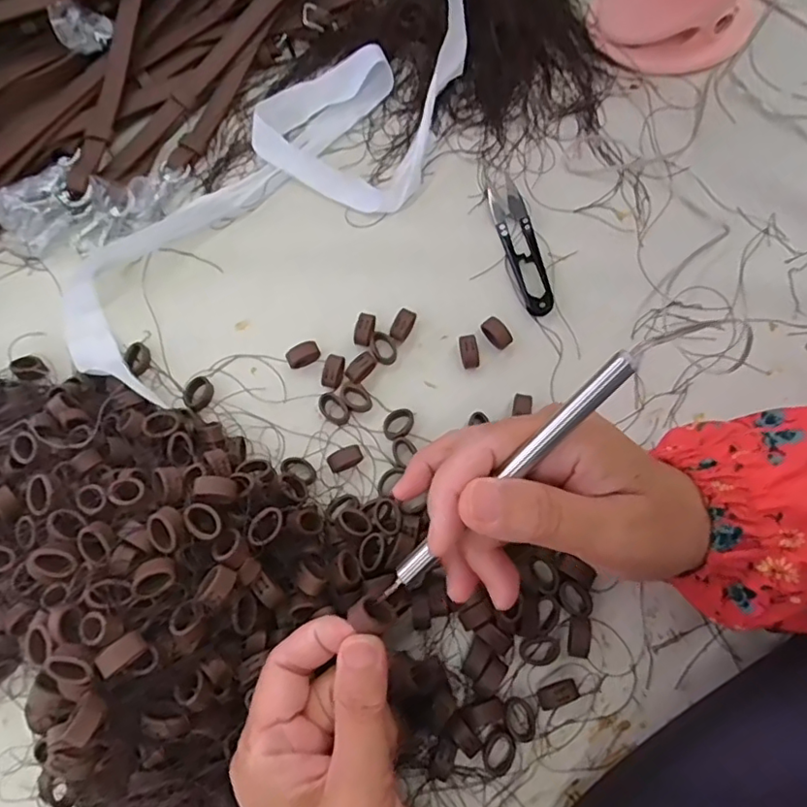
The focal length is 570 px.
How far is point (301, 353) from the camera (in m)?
0.359
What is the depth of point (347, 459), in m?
0.340
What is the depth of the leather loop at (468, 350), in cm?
35.9
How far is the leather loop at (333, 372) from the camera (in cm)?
35.8
